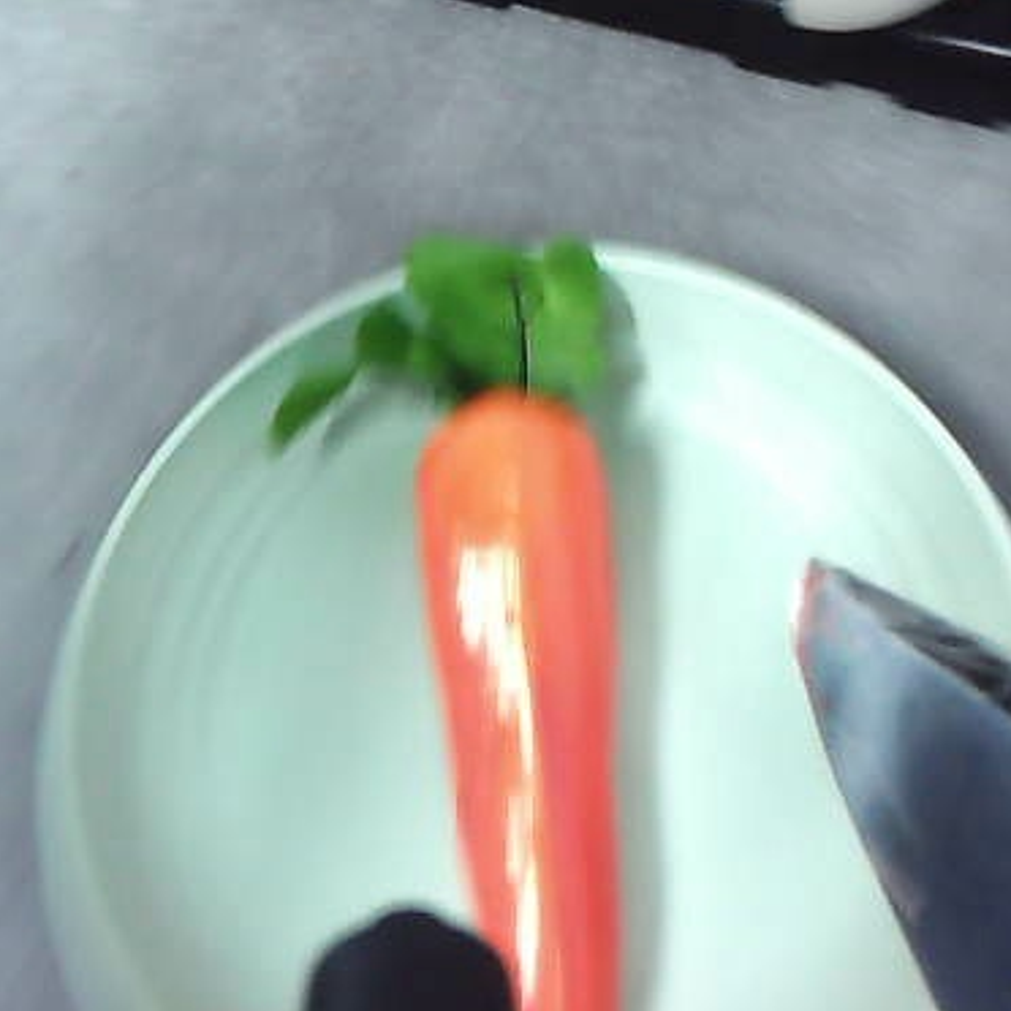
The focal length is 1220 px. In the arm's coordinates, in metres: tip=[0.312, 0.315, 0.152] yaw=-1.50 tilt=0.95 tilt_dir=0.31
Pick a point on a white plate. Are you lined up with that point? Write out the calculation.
White plate: at (245, 767)
Spot straight below the gripper: (557, 782)
Offset right in the picture ≈ -0.074 m
Offset up in the picture ≈ 0.014 m
Picture right, in the arm's axes = (cos(yaw), sin(yaw)) = (cos(-1.50), sin(-1.50)) = (0.071, -0.997)
Picture up, in the arm's axes = (-sin(yaw), cos(yaw)) = (0.997, 0.071)
Move = offset right * picture right + offset up * picture up = -0.074 * (0.071, -0.997) + 0.014 * (0.997, 0.071) = (0.009, 0.075) m
Target = tip + move = (0.312, 0.315) + (0.009, 0.075) = (0.321, 0.390) m
Length of the move = sqrt(0.009^2 + 0.075^2) = 0.076 m
Lined up (within 0.02 m)? 0.076 >= 0.02, so no
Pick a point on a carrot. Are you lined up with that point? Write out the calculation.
Carrot: at (506, 341)
Spot straight below the gripper: (557, 782)
Offset right in the picture ≈ -0.004 m
Offset up in the picture ≈ 0.088 m
Picture right, in the arm's axes = (cos(yaw), sin(yaw)) = (cos(-1.50), sin(-1.50)) = (0.071, -0.997)
Picture up, in the arm's axes = (-sin(yaw), cos(yaw)) = (0.997, 0.071)
Move = offset right * picture right + offset up * picture up = -0.004 * (0.071, -0.997) + 0.088 * (0.997, 0.071) = (0.087, 0.010) m
Target = tip + move = (0.312, 0.315) + (0.087, 0.010) = (0.399, 0.325) m
Length of the move = sqrt(0.087^2 + 0.010^2) = 0.088 m
Lined up (within 0.02 m)? 0.088 >= 0.02, so no
